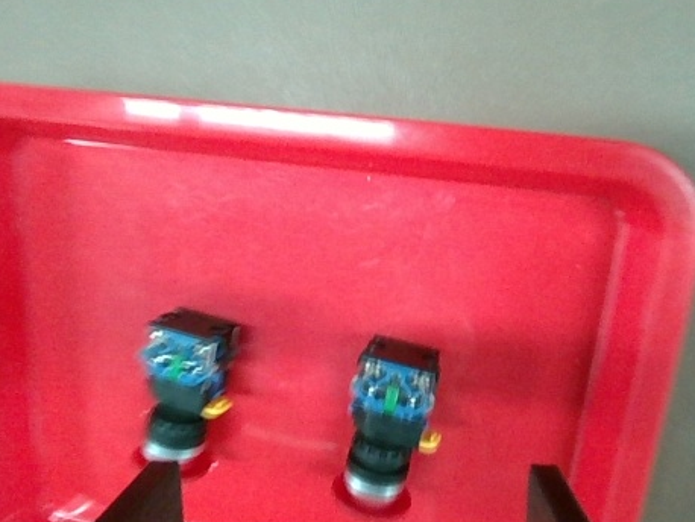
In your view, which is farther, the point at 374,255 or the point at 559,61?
the point at 374,255

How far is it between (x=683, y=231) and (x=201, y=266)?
0.21m

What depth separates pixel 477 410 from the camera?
0.28 metres

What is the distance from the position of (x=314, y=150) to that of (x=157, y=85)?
0.277 ft

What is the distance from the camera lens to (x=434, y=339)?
0.906 feet

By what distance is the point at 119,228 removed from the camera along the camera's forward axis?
300 mm

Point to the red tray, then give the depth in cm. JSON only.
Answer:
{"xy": [509, 255], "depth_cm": 25.9}

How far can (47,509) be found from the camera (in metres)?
0.35

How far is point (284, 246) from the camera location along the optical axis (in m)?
0.28

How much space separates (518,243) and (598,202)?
0.124 feet

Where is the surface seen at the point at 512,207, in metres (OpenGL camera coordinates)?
(0.072, 0.023, -0.253)

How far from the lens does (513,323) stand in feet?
0.87

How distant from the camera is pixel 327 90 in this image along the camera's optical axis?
262 millimetres

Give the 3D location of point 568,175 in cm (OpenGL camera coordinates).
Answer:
(8.4, 3.3, -21.9)

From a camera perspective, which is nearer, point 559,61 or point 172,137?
point 559,61

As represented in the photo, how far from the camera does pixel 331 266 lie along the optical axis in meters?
0.28

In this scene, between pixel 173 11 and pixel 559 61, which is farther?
pixel 173 11

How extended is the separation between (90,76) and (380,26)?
13.9 centimetres
